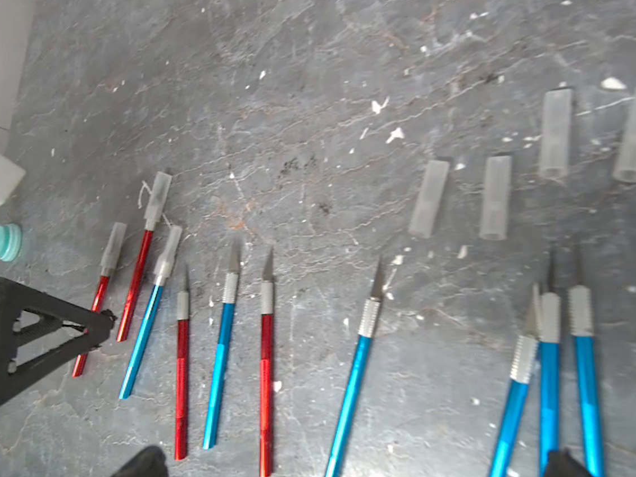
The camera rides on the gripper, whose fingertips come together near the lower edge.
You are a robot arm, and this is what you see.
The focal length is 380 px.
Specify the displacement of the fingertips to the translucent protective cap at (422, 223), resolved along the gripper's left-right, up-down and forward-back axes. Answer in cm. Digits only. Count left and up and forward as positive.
[-3.3, 0.7, 13.0]

